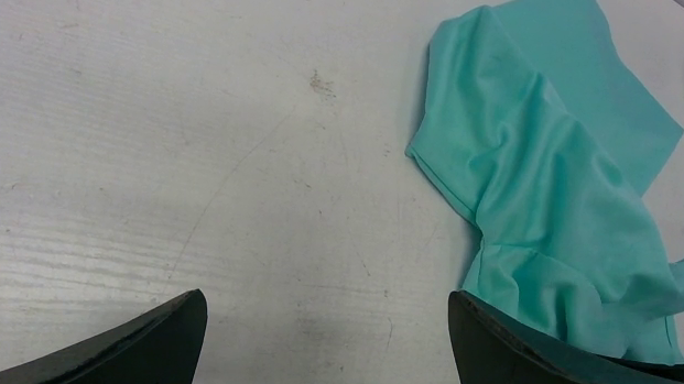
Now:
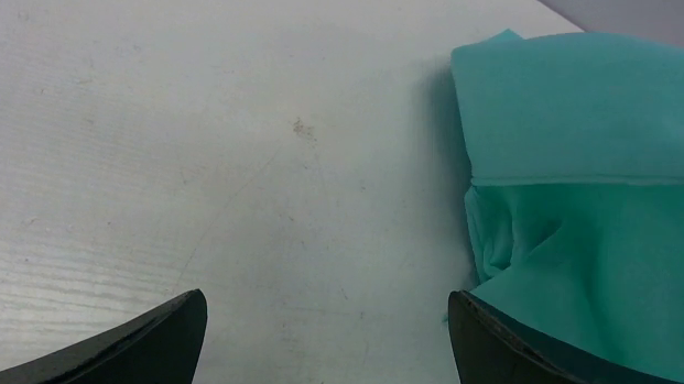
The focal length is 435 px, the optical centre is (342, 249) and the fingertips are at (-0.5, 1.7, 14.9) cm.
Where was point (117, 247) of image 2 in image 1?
[111, 216]
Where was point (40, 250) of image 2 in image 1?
[22, 219]
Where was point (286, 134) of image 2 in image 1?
[302, 90]
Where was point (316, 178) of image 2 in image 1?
[335, 140]
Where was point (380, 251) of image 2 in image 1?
[406, 222]
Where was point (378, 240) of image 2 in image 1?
[404, 210]
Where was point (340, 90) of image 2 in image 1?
[363, 40]
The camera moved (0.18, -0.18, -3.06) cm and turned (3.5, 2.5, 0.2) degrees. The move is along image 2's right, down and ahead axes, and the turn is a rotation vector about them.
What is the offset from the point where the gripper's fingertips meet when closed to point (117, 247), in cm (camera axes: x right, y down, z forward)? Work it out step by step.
Same point in image 1: (111, 216)
Lens distortion: small
Without the rotation = (111, 216) rotated by (-3.5, -2.5, -0.2) degrees = (87, 243)
Disparity in x = 87 - 117 = -30 px
Pixels from centre = 87 - 342 = -255 px
Depth = (focal length · move right - pixels from centre · move ahead) / disparity = (435 · 0.18 - (-255) · (-3.06)) / (-30) = (78.3 - 780.3) / (-30) = -702 / (-30) = 23.4 cm
Right of the camera = (x - centre x) · depth / focal length = (117 - 342) · 23.4 / 435 = -12.1 cm
Down from the camera = (y - centre y) · depth / focal length = (247 - 249) · 23.4 / 435 = -0.1 cm
From the fingertips = (right, down, depth) - fingertips = (-12.1, -0.1, 23.4) - (-0.5, 1.7, 14.9) = (-11.6, -1.8, 8.5) cm
Between the fingers? no
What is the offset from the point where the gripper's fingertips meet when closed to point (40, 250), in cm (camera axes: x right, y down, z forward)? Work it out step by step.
Same point in image 1: (22, 219)
Lens distortion: small
Without the rotation = (22, 219) rotated by (-3.5, -2.5, -0.2) degrees = (-8, 246)
Disparity in x = -8 - 40 = -48 px
Pixels from centre = -8 - 342 = -350 px
Depth = (focal length · move right - pixels from centre · move ahead) / disparity = (435 · 0.18 - (-350) · (-3.06)) / (-48) = (78.3 - 1071) / (-48) = -992.7 / (-48) = 20.7 cm
Right of the camera ≈ -14.6 cm
Down from the camera ≈ 0.1 cm
From the fingertips = (right, down, depth) - fingertips = (-14.6, 0.1, 20.7) - (-0.5, 1.7, 14.9) = (-14.1, -1.6, 5.8) cm
Between the fingers? no
